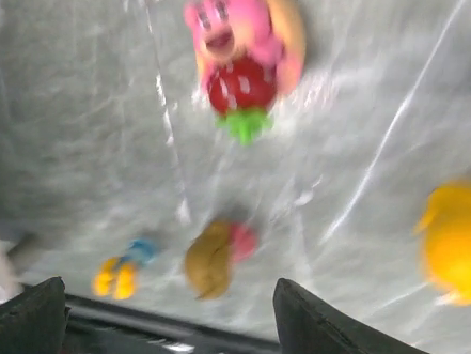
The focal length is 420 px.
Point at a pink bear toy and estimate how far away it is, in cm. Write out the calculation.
Pixel: (246, 47)
Endpoints: (199, 71), (306, 44)
Apparent size = sqrt((306 - 199)^2 + (71 - 44)^2) = 110 px
True size: about 5.2 cm
Depth = focal length * true size / apparent size = 420 * 5.2 / 110 = 19.9 cm
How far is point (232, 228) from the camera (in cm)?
28.7
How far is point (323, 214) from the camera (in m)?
0.258
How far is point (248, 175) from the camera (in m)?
0.265
